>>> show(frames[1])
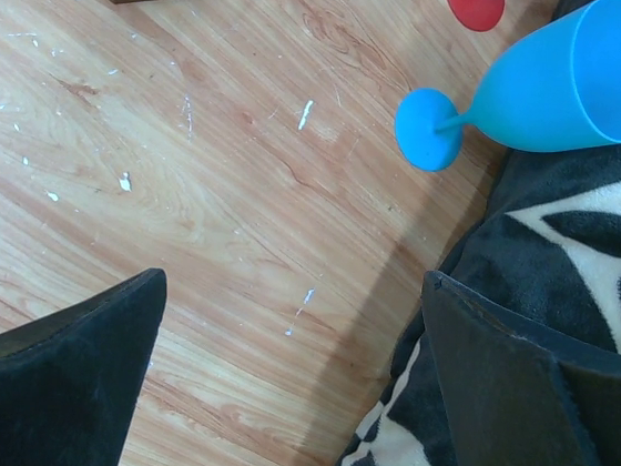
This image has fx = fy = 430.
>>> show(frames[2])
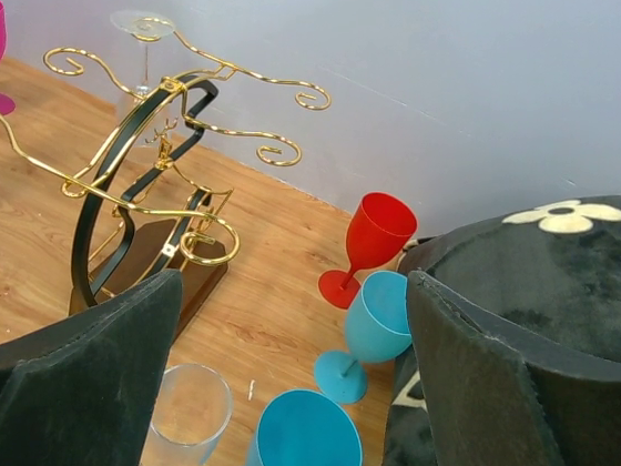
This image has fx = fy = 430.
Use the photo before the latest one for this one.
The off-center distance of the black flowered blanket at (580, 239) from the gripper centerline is 0.168 m to the right.
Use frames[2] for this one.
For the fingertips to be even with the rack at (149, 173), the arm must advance 0.233 m.
